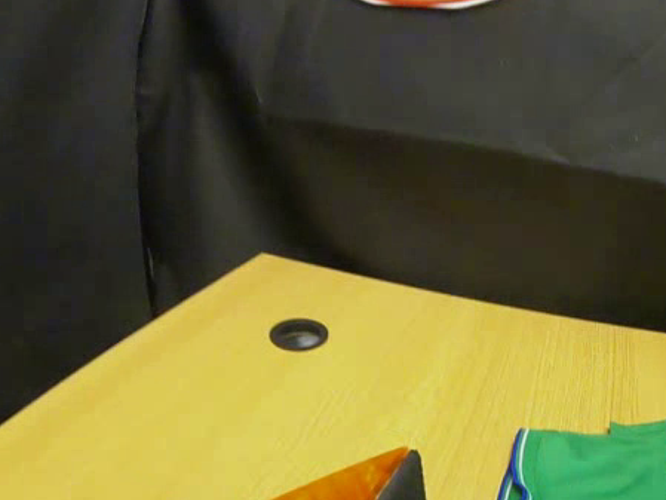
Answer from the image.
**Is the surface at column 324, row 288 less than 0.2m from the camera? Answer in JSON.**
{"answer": false}

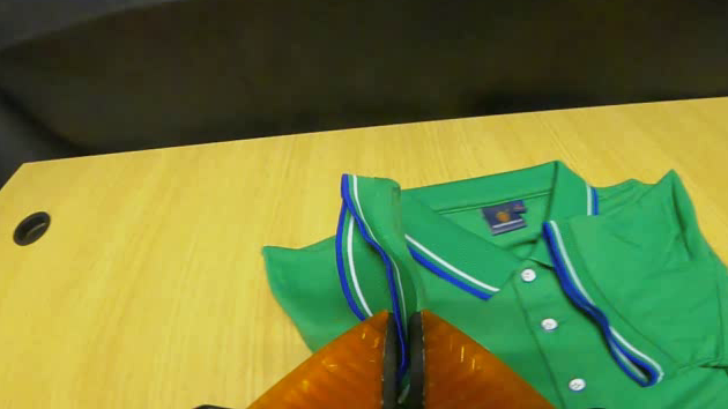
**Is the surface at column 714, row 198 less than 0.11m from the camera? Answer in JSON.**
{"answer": false}

